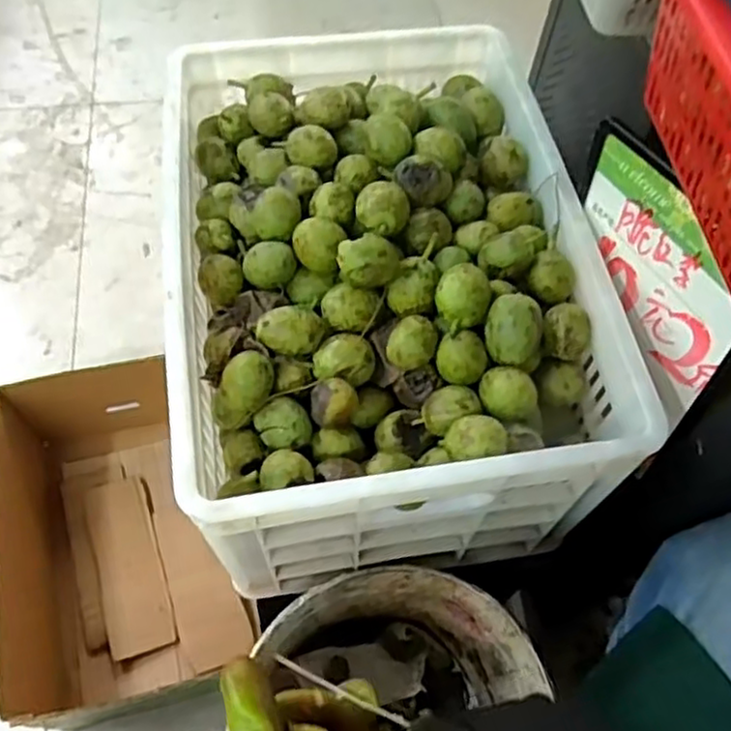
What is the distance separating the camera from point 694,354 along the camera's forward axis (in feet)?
1.867

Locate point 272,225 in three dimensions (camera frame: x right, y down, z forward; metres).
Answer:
(-0.083, -0.124, 0.616)

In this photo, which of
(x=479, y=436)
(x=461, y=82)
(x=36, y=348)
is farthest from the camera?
(x=36, y=348)

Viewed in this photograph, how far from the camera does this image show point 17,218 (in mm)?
1279

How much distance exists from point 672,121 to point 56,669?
2.974ft

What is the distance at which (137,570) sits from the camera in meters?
0.970

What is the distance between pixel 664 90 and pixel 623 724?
409 mm

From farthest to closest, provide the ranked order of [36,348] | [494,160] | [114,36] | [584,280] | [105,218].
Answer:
[114,36] > [105,218] > [36,348] > [494,160] > [584,280]

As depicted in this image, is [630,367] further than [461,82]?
No

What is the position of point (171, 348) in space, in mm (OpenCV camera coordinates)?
(-153, -13, 544)

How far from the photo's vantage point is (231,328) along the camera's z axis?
59.6 cm

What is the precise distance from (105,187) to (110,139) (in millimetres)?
130

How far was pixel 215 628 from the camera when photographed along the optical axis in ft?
3.035

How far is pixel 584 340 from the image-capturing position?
1.965 ft

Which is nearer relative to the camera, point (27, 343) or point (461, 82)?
point (461, 82)

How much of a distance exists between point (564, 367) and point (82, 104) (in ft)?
4.123

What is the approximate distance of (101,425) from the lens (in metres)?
1.020

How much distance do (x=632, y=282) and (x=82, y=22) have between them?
149.4cm

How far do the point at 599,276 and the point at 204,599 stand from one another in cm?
68.0

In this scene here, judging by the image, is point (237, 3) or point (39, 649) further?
point (237, 3)

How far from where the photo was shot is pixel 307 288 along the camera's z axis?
0.624 metres

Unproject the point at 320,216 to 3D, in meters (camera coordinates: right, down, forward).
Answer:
(-0.040, -0.133, 0.616)

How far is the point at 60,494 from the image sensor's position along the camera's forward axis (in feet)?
3.328
